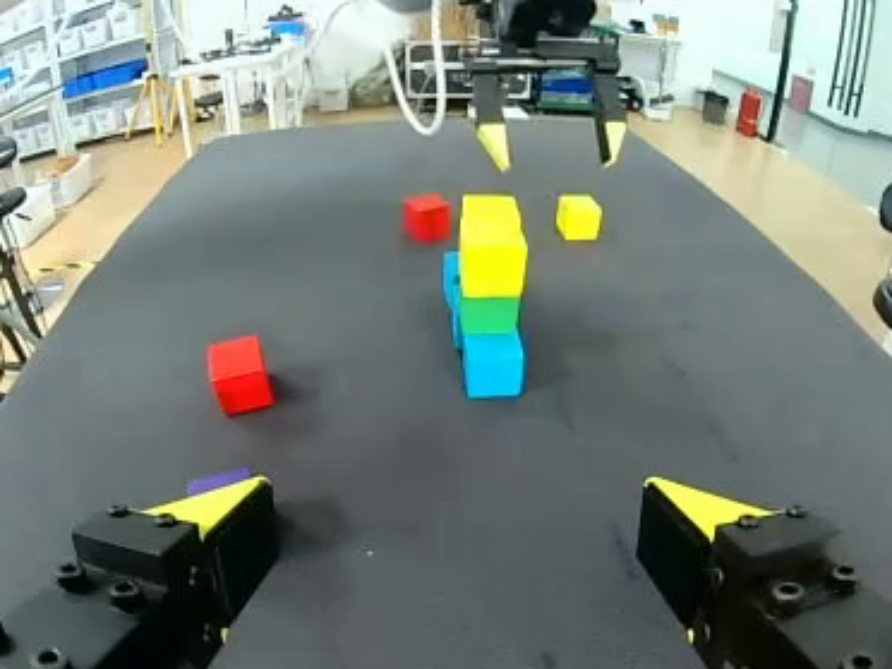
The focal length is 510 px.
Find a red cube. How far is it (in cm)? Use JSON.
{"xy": [238, 375], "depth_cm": 24.6}
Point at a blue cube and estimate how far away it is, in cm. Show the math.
Position in the image: (495, 356)
Edge pixels: (463, 365), (523, 365)
Apparent size = 523 - 463 = 60 px
True size ≈ 3.2 cm
Depth = focal length × true size / apparent size = 510 × 3.2 / 60 = 27.2 cm
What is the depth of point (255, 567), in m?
0.086
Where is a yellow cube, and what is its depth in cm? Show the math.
Position in the image: (495, 252)
Edge pixels: (493, 224), (493, 296)
Apparent size = 296 - 224 = 72 px
True size ≈ 3.6 cm
Depth = focal length × true size / apparent size = 510 × 3.6 / 72 = 25.5 cm
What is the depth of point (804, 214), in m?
2.565
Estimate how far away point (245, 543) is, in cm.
8.3
